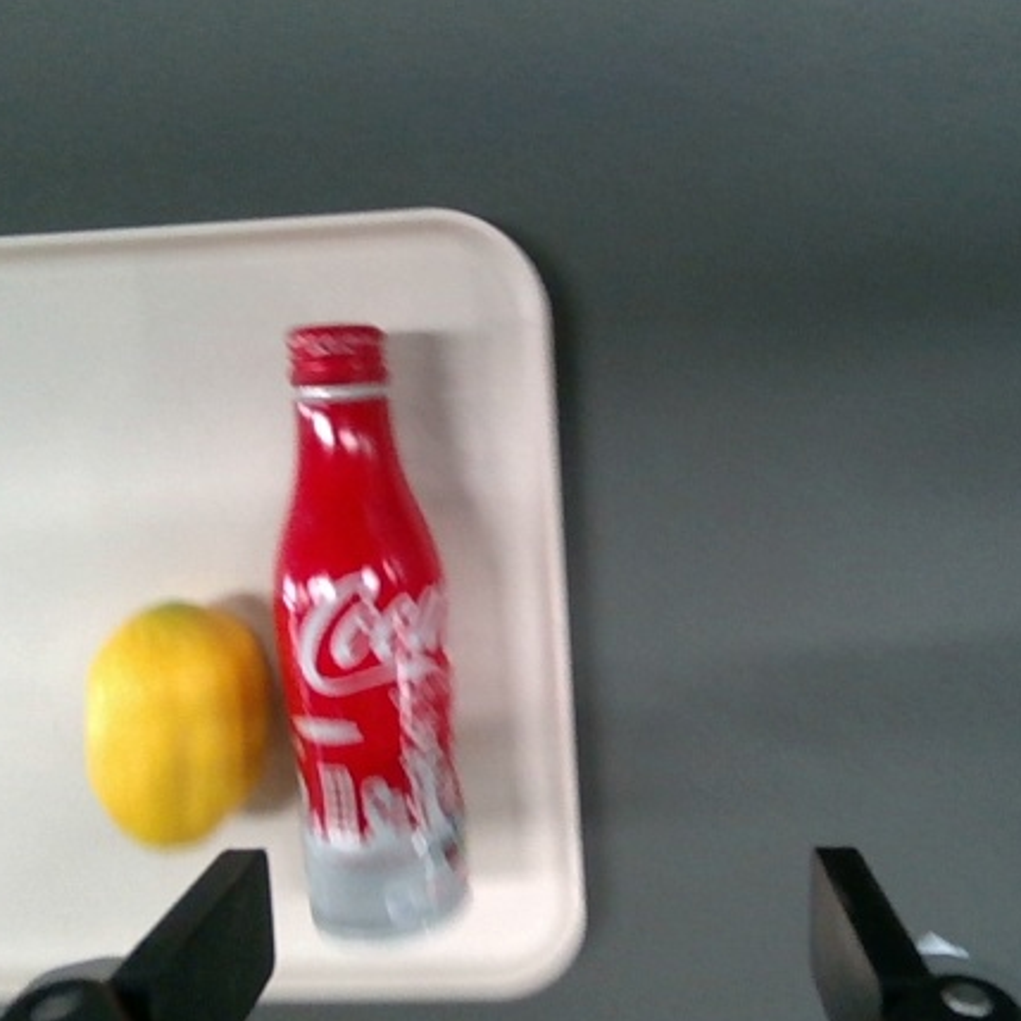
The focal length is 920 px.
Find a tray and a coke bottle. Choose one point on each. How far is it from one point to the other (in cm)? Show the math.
Tray: at (58, 424), depth ~ 30.6 cm
Coke bottle: at (358, 598), depth ~ 26.1 cm
Difference across the image ~ 12.6 cm
Depth difference = 30.6 - 26.1 = 4.5 cm
Straight-line distance = sqrt(difference across the image**2 + depth difference**2) = sqrt(12.6**2 + 4.5**2) = 13.4 cm
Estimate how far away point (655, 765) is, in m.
0.322
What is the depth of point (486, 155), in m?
0.286
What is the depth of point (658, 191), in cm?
28.7
